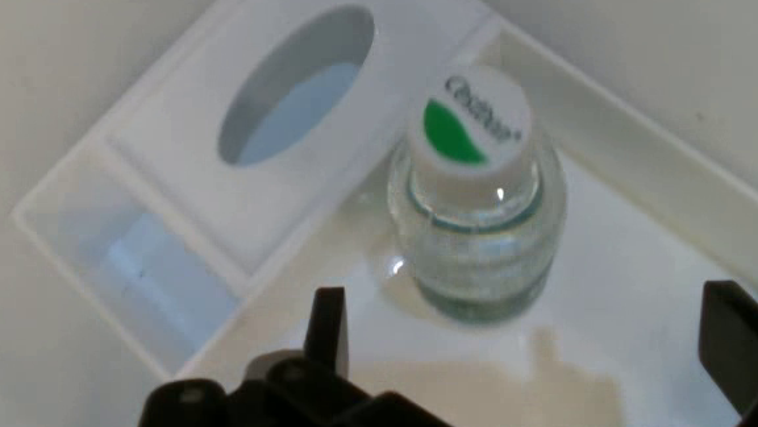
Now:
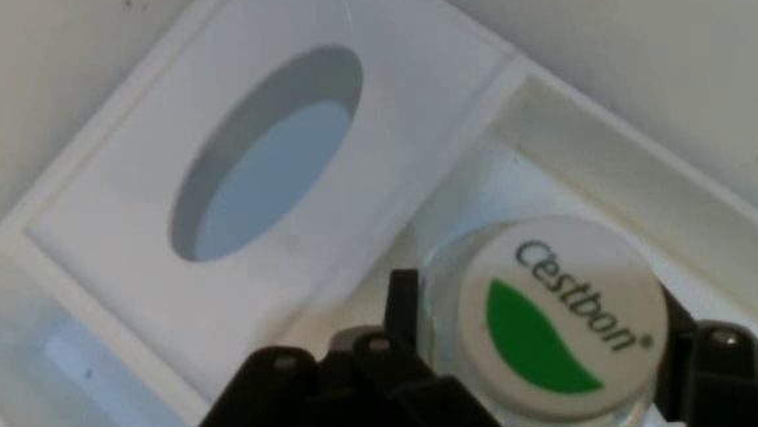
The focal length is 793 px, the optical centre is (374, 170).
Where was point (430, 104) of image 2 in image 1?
[425, 51]
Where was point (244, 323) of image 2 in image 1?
[272, 212]
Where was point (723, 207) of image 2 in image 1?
[648, 134]
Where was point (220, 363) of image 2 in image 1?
[253, 240]
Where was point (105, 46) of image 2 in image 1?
[167, 15]
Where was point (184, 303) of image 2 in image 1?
[227, 196]
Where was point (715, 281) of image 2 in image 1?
[656, 212]
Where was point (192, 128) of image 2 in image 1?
[238, 66]
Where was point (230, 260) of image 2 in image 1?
[264, 165]
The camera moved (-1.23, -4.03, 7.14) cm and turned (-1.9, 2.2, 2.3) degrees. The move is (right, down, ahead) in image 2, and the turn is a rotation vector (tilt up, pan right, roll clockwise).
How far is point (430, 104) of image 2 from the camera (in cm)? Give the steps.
In image 1: (425, 51)
Lens distortion: small
Without the rotation = (425, 51) rotated by (1.9, -2.2, -2.3) degrees = (389, 23)
Shift in y = 23 − 104 = -81 px
Pixels from centre = 23 − 170 = -147 px
Depth = (focal length × move down − pixels from centre × move ahead) / shift = (793 × (-4.03) − (-147) × 7.14) / (-81) = (-3195.79 − (-1049.58)) / (-81) = -2146.21 / (-81) = 26.5 cm
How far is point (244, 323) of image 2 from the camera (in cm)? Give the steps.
In image 1: (272, 212)
Lens distortion: small
Without the rotation = (272, 212) rotated by (1.9, -2.2, -2.3) degrees = (242, 191)
Shift in y = 191 − 323 = -132 px
Pixels from centre = 191 − 170 = 21 px
Depth = (focal length × move down − pixels from centre × move ahead) / shift = (793 × (-4.03) − 21 × 7.14) / (-132) = (-3195.79 − 149.94) / (-132) = -3345.73 / (-132) = 25.3 cm
